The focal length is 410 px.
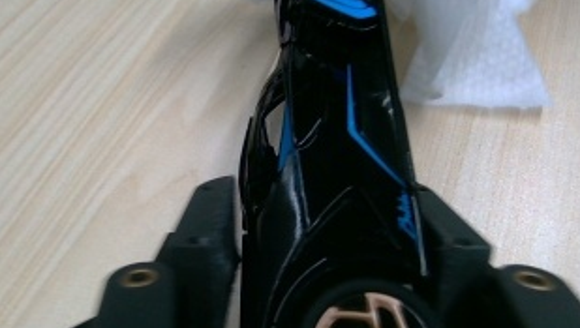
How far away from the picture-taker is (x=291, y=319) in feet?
0.221

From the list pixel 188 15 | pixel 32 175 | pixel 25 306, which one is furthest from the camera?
pixel 188 15

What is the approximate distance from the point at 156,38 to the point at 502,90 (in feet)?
0.490

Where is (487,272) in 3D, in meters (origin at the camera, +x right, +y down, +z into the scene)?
(0.034, 0.019, 0.070)

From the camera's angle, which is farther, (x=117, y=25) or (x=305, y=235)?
(x=117, y=25)

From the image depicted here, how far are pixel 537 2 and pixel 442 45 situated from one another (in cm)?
5.5

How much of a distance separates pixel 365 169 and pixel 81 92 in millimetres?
147

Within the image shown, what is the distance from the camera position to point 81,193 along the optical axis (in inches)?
5.89

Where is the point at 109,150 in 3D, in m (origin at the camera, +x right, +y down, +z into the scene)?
(-0.072, -0.005, 0.159)

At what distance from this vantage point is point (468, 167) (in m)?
0.143

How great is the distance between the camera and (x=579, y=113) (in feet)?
0.495

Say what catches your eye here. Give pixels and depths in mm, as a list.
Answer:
- black toy car [336,171]: 79 mm

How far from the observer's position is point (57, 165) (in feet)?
0.516

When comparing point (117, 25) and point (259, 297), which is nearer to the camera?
point (259, 297)

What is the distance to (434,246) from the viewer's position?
2.91 inches

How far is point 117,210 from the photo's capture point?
14.5 centimetres

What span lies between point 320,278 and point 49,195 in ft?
0.413

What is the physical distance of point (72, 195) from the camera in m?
0.150
